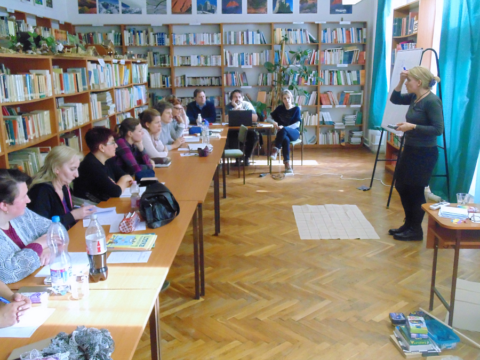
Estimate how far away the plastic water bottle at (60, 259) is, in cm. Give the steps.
Edge pixels: (55, 215), (63, 294)
Actual size: about 33.0 cm
Size in pixels = sqrt((63 - 55)^2 + (294 - 215)^2) = 79 px
Focal length: about 470 px
Depth = focal length * actual size / size in pixels = 470 * 33.0 / 79 = 196.3 cm
